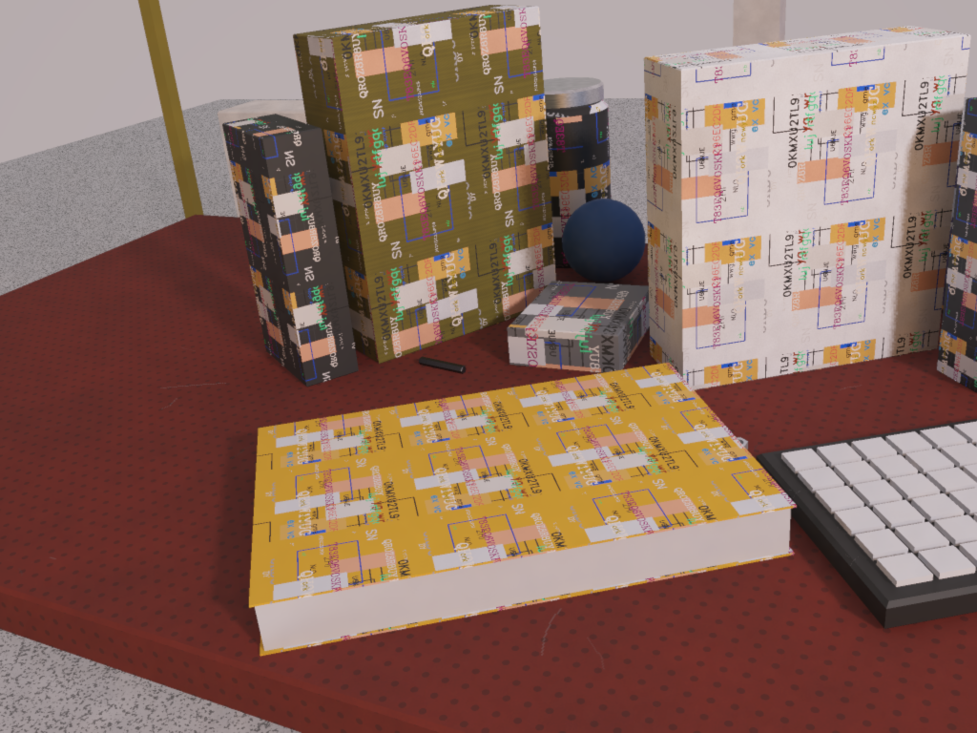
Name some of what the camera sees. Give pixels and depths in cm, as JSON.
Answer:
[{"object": "box", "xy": [292, 244], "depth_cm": 63.9}]

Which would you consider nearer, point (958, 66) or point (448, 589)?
point (448, 589)

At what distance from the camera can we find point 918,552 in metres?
0.43

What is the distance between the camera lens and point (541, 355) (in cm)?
66.8

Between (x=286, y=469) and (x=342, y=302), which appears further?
(x=342, y=302)

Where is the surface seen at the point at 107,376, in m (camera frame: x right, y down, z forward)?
(-0.276, 0.007, 0.724)

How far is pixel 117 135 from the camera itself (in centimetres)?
562.1

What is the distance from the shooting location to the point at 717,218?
57.9 centimetres

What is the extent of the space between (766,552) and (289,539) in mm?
220

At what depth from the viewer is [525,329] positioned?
66.5cm

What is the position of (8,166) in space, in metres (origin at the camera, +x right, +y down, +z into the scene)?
(-2.426, -1.010, 5.052)

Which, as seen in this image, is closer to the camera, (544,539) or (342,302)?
(544,539)

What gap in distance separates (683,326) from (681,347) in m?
0.01

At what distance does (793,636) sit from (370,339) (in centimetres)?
37.9

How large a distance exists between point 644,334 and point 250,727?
90.6cm

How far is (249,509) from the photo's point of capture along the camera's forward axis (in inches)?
21.25

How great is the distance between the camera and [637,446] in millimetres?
512

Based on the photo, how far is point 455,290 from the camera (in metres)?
0.72
